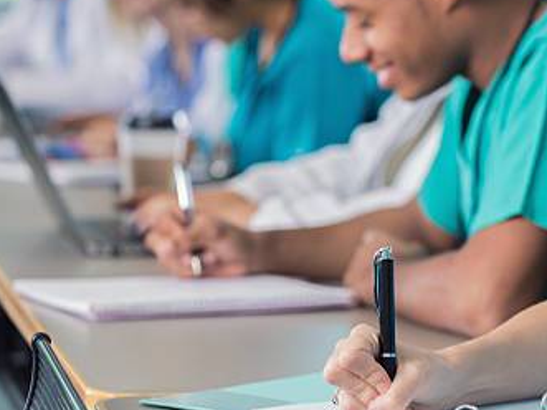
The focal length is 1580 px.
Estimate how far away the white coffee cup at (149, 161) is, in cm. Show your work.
Edge pixels: (142, 117), (142, 199)
Real size ~ 14.1 cm
Size in the image = 199 - 117 = 82 px
Distance from the camera = focal length * real size / size in the image = 1580 * 14.1 / 82 = 271.7 cm
